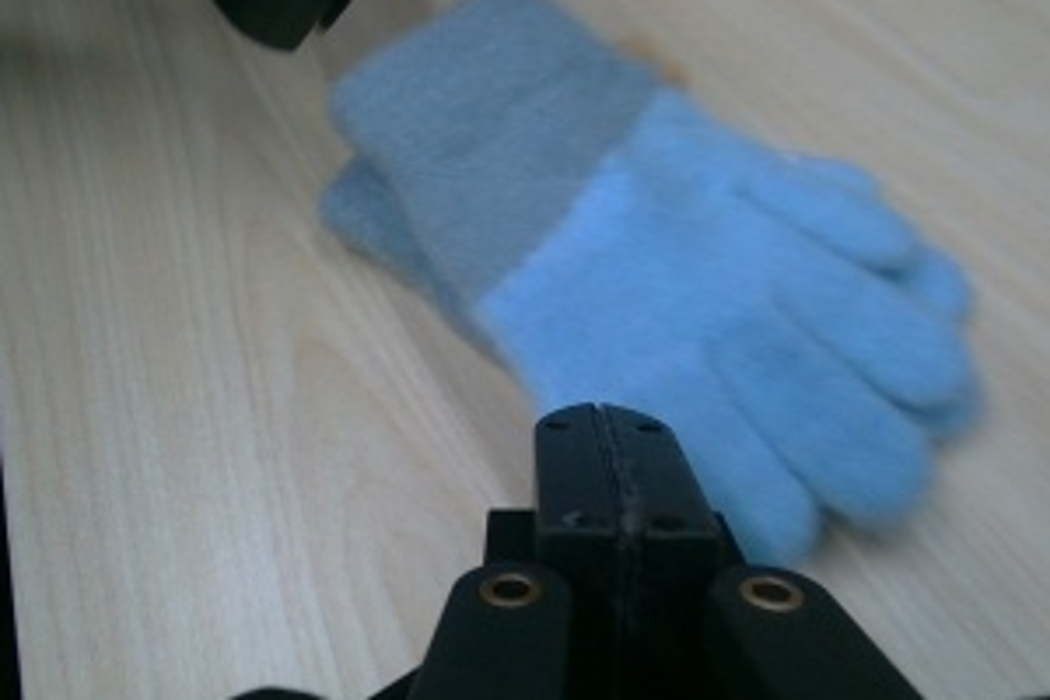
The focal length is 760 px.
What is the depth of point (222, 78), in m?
0.22
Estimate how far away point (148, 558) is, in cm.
14.7
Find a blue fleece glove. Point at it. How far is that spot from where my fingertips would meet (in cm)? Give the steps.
Where the fingertips would meet: at (580, 453), depth ≈ 11.2 cm
Blue fleece glove: at (694, 281), depth ≈ 14.0 cm
Ahead = object depth - fingertip depth = 14.0 - 11.2 = 2.8 cm
Right of the fingertips ≈ 2.3 cm
Down from the fingertips ≈ -3.0 cm
Distance = √(ahead² + right² + down²) = √(2.8² + 2.3² + (-3.0)²) = 4.7 cm
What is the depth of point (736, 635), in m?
0.06
